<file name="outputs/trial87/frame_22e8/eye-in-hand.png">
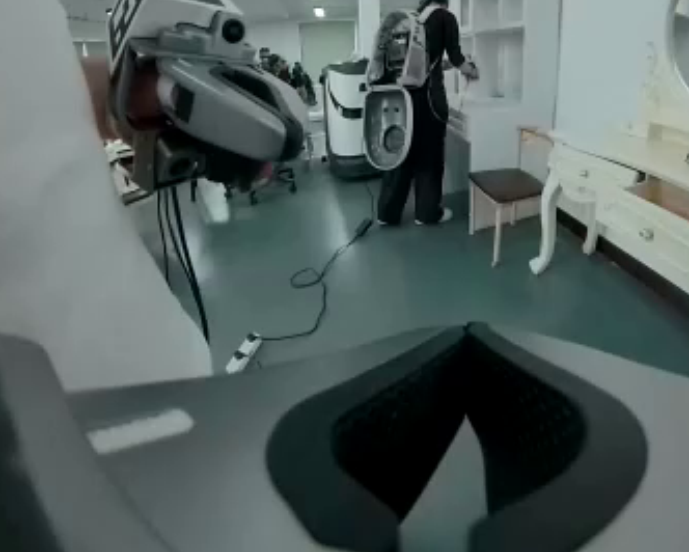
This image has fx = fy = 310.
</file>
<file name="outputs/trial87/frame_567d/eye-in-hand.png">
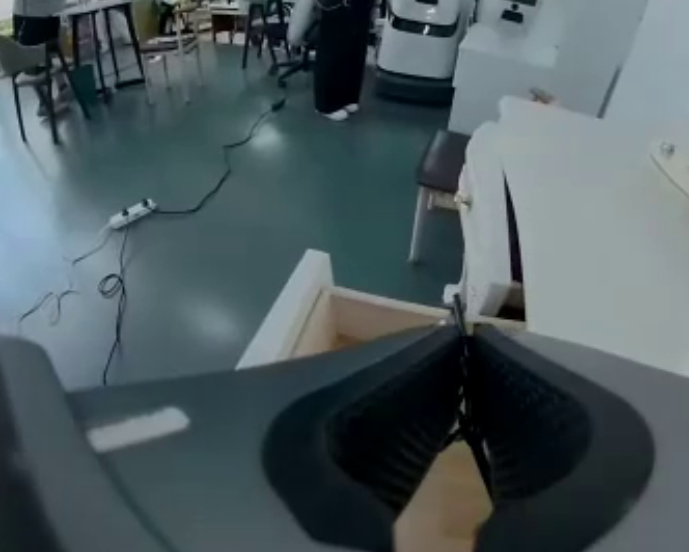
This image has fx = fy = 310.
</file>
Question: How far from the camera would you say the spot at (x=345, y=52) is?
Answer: 170 cm

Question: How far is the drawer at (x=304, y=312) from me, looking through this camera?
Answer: 29 cm

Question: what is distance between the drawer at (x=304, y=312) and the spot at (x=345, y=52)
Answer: 198 cm

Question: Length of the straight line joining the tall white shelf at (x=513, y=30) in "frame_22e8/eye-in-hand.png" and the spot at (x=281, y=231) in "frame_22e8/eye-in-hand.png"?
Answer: 211 cm

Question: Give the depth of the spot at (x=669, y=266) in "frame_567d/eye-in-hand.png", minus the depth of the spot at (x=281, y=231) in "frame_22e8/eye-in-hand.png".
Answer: -213 cm

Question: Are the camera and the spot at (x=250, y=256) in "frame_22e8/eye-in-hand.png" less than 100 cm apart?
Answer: no

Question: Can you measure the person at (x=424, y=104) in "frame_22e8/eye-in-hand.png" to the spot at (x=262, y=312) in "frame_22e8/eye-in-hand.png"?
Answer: 144 cm

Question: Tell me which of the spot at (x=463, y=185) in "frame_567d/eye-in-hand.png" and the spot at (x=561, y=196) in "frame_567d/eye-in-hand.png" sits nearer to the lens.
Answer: the spot at (x=561, y=196) in "frame_567d/eye-in-hand.png"

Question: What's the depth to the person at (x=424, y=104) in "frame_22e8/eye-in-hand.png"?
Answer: 160 cm

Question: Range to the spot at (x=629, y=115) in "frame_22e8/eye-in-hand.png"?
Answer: 89 cm

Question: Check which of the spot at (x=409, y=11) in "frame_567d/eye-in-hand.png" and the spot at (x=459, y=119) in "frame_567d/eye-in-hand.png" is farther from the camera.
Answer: the spot at (x=409, y=11) in "frame_567d/eye-in-hand.png"

